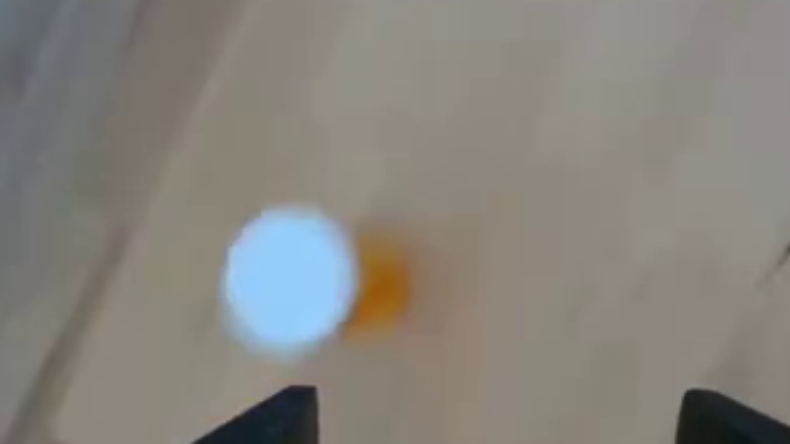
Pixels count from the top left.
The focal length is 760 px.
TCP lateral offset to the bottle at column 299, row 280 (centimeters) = left 4.7
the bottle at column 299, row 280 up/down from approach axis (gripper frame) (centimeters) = down 2.5
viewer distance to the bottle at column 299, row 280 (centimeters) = 23.6
